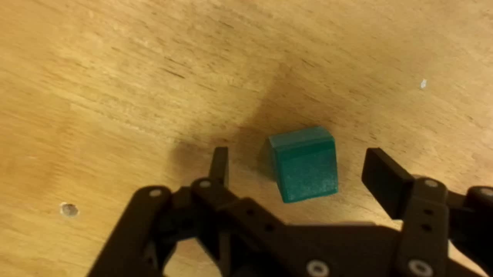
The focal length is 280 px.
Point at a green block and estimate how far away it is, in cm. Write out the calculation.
Pixel: (308, 169)
Edge pixels: (299, 130), (312, 197)
Apparent span = sqrt((312 - 299)^2 + (197 - 130)^2) = 68 px
True span: about 4.0 cm
Depth = focal length * true span / apparent span = 280 * 4.0 / 68 = 16.5 cm
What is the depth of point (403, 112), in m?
0.171
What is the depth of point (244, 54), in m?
0.153
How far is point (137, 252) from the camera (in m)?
0.080
